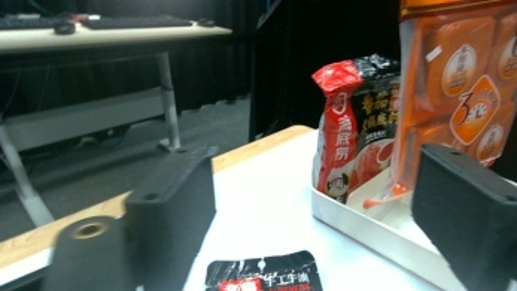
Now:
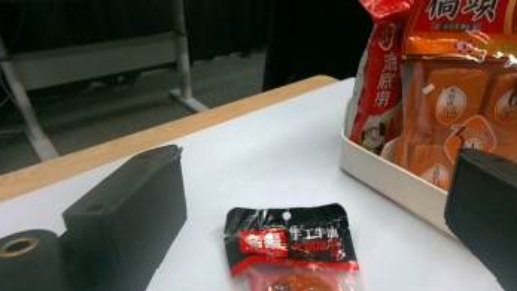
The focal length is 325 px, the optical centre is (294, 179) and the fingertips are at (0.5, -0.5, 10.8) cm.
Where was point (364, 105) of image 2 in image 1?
[326, 160]
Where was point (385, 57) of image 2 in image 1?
[339, 120]
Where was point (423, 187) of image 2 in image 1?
[383, 230]
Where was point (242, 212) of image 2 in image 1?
[220, 264]
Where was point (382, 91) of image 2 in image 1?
[341, 147]
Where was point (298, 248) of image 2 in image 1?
out of view
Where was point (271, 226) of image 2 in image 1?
[248, 275]
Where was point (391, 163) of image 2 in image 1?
[354, 210]
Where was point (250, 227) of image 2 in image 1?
[229, 277]
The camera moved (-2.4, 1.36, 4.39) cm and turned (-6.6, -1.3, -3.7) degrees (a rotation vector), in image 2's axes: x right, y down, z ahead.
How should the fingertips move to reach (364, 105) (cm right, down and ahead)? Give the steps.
Same point in image 1: (326, 160)
Lens distortion: small
Corrected for the turn = (326, 160) rotated by (6.6, 1.3, 3.7) degrees = (336, 124)
Shift in x = 336 − 364 = -28 px
Pixels from centre = 336 − 294 = 42 px
Depth = (focal length × move right − pixels from centre × move ahead) ÷ shift = (325 × (-2.4) − 42 × 4.39) ÷ (-28) = (-780 − 184.38) ÷ (-28) = -964.38 ÷ (-28) = 34.4 cm
Right of the camera = (x − centre x) × depth ÷ focal length = (364 − 294) × 34.4 ÷ 325 = 7.4 cm
Down from the camera = (y − centre y) × depth ÷ focal length = (105 − 179) × 34.4 ÷ 325 = -7.8 cm
From the fingertips = (right, down, depth) − fingertips = (7.4, -7.8, 34.4) − (0.5, -0.5, 10.8) = (6.9, -7.3, 23.6) cm
Between the fingers? no
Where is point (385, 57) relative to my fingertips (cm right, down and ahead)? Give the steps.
Same point in image 1: (339, 120)
Lens distortion: small
Corrected for the turn = (339, 120) rotated by (6.6, 1.3, 3.7) degrees = (353, 83)
Shift in x = 353 − 385 = -32 px
Pixels from centre = 353 − 294 = 59 px
Depth = (focal length × move right − pixels from centre × move ahead) ÷ shift = (325 × (-2.4) − 59 × 4.39) ÷ (-32) = (-780 − 259.01) ÷ (-32) = -1039.01 ÷ (-32) = 32.5 cm
Right of the camera = (x − centre x) × depth ÷ focal length = (385 − 294) × 32.5 ÷ 325 = 9.1 cm
Down from the camera = (y − centre y) × depth ÷ focal length = (57 − 179) × 32.5 ÷ 325 = -12.2 cm
From the fingertips = (right, down, depth) − fingertips = (9.1, -12.2, 32.5) − (0.5, -0.5, 10.8) = (8.6, -11.7, 21.7) cm
Between the fingers? no
